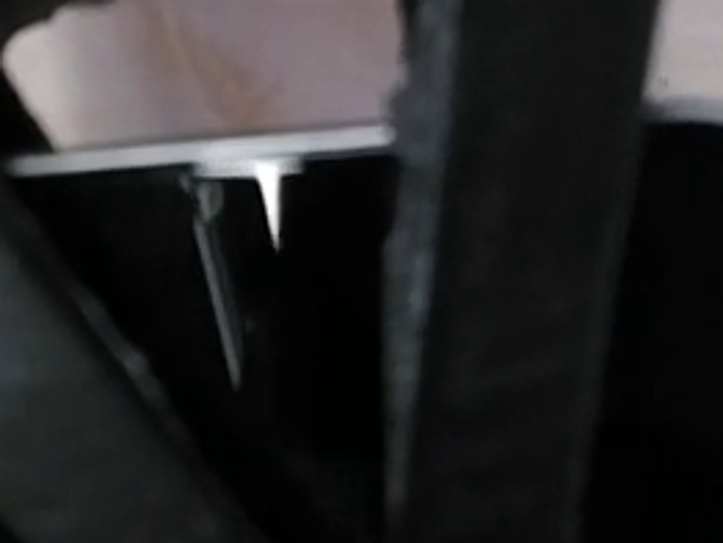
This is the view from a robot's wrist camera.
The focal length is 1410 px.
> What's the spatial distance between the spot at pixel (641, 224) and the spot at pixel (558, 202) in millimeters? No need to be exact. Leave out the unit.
17
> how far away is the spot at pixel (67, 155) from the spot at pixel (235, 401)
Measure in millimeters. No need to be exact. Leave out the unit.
19
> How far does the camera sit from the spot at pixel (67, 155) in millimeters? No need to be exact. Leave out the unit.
86
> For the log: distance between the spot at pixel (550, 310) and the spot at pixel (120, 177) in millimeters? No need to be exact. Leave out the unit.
28
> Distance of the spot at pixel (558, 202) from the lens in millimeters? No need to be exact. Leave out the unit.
74
